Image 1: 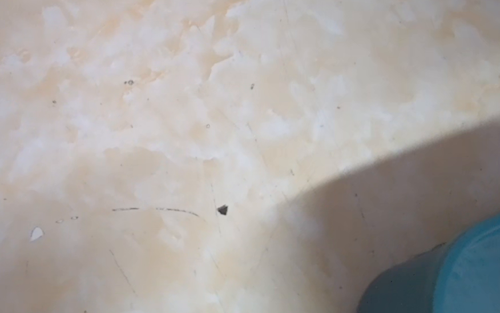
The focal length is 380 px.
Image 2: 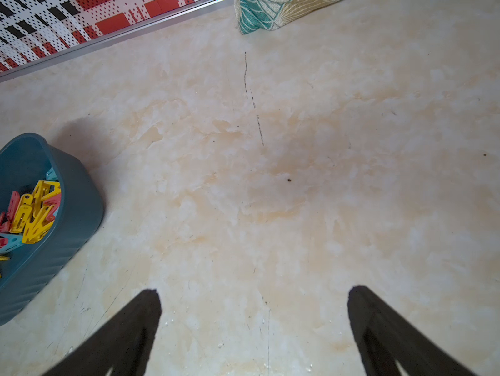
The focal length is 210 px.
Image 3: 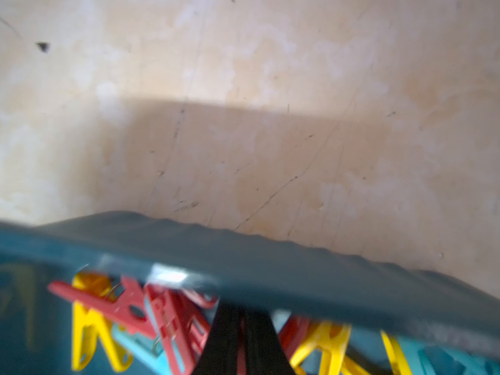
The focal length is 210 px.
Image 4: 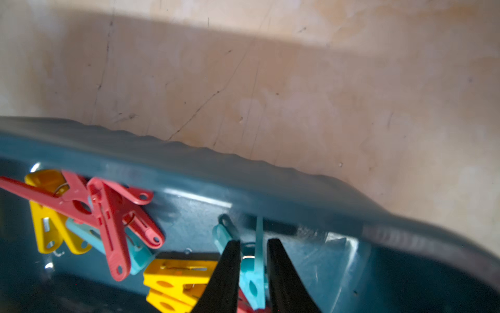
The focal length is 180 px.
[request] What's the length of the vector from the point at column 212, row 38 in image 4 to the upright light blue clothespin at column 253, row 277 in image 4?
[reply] 13.1 centimeters
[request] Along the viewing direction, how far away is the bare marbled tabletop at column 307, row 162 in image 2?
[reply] 25.3 centimeters
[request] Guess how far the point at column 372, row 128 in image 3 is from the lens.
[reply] 10.7 centimeters
